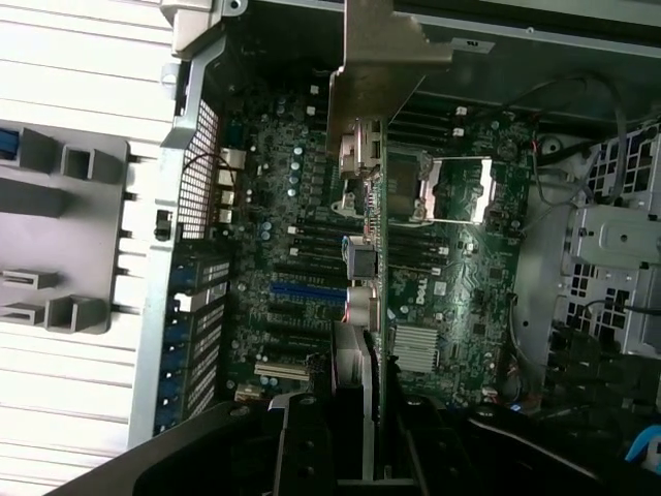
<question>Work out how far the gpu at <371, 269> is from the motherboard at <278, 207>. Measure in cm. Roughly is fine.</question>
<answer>28 cm</answer>
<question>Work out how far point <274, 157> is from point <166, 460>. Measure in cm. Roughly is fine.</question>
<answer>35 cm</answer>
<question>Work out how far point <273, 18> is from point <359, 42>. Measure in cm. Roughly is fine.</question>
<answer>22 cm</answer>
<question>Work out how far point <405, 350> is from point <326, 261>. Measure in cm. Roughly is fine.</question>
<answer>12 cm</answer>
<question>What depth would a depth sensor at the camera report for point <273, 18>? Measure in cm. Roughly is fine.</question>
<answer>28 cm</answer>
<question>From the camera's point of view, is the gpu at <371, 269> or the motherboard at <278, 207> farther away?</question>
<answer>the motherboard</answer>
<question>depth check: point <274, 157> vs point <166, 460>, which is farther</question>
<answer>point <274, 157></answer>
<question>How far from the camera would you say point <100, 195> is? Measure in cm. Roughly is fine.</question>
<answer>42 cm</answer>
